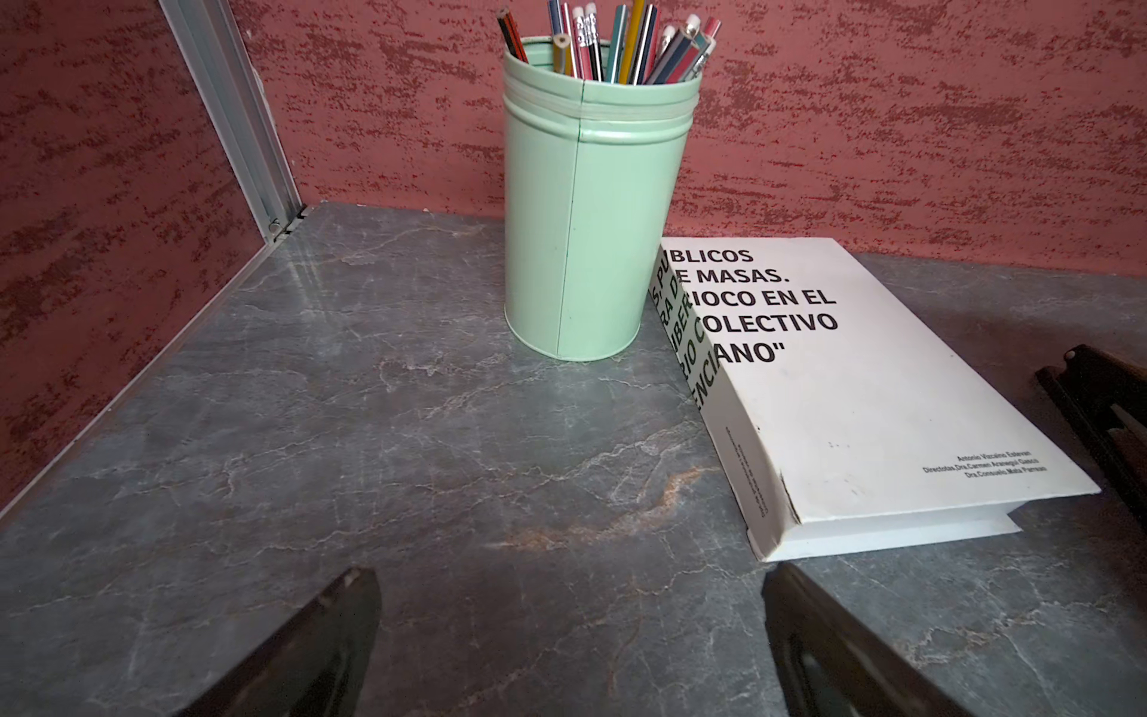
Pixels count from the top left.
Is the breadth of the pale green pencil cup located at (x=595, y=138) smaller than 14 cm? yes
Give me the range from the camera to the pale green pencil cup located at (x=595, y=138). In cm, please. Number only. 18.3
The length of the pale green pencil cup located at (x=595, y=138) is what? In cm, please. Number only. 15.3
